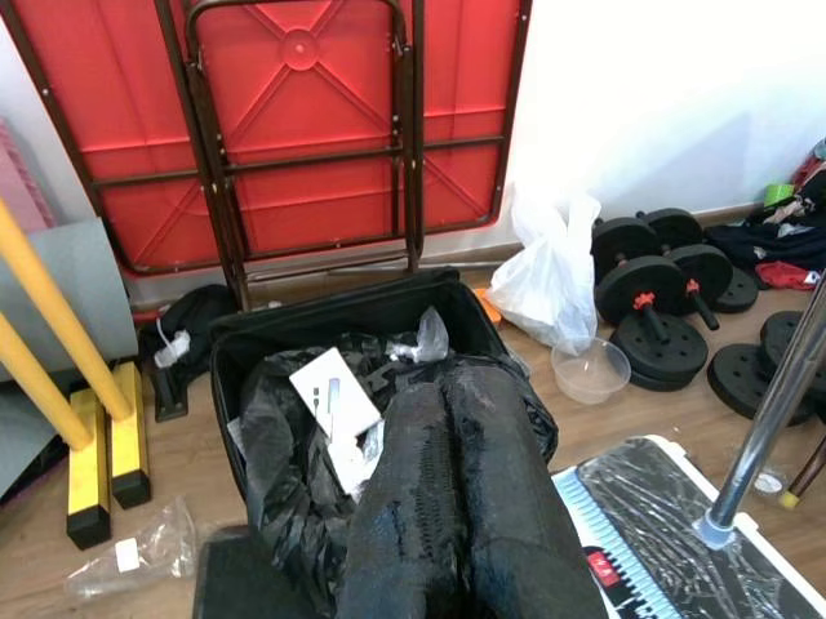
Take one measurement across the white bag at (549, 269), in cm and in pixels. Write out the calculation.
True span ≈ 21.1 cm
Opposite edges: (504, 263), (594, 276)
Span in pixels = √((594 - 504)² + (276 - 263)²) = 91 px
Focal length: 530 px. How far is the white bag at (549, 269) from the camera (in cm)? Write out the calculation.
Distance from the camera = focal length · true span / span in pixels = 530 · 21.1 / 91 = 122.9 cm
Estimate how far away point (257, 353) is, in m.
0.934
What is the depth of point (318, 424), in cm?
90.9
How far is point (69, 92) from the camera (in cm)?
86.7
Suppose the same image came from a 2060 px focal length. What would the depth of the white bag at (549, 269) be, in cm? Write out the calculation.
Distance from the camera = focal length · true span / span in pixels = 2060 · 21.1 / 91 = 477.6 cm
